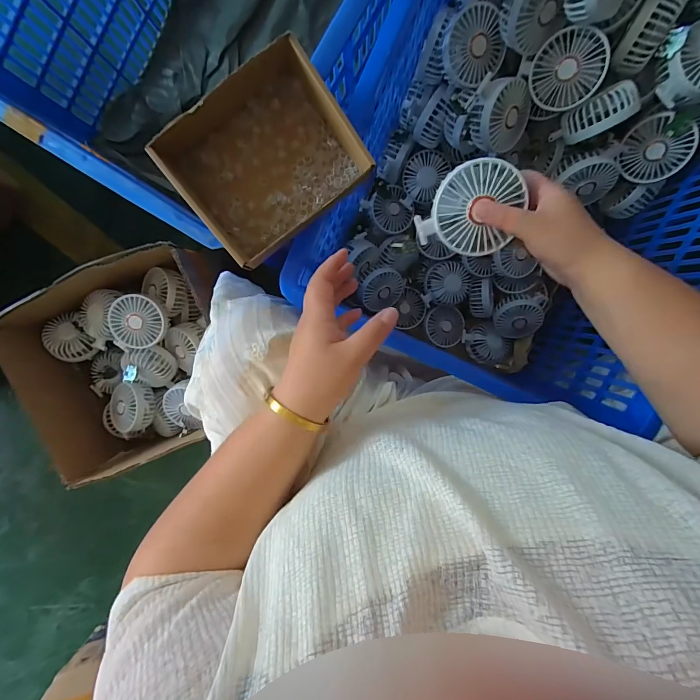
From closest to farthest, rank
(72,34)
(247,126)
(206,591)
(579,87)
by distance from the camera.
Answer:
(206,591) → (247,126) → (579,87) → (72,34)

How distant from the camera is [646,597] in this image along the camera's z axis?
0.18 metres

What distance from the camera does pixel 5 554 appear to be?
861 millimetres

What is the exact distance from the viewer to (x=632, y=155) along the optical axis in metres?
0.51

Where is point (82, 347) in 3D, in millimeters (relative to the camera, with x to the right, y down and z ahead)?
(-470, -5, 643)

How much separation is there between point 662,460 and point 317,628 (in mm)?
255

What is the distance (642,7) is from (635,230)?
278 millimetres

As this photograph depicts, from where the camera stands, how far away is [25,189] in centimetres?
74.4

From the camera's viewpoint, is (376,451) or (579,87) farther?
(579,87)

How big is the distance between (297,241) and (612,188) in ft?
1.68

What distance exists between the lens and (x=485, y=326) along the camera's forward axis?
728mm

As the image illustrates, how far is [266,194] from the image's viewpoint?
37.7 centimetres

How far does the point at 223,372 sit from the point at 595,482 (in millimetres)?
321

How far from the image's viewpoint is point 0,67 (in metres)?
0.50

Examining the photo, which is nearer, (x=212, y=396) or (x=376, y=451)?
(x=376, y=451)

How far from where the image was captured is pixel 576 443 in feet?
0.88

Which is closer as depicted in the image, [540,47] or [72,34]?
[540,47]

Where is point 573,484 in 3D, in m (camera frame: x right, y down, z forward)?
(0.143, 0.086, 0.234)

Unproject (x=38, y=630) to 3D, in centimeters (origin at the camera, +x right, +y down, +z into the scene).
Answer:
(-72.5, 65.3, 84.9)

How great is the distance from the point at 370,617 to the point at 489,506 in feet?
0.33

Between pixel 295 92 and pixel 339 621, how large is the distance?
1.445 ft

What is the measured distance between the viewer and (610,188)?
0.54 m

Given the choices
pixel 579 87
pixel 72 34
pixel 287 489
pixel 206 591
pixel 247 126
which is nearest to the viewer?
pixel 206 591
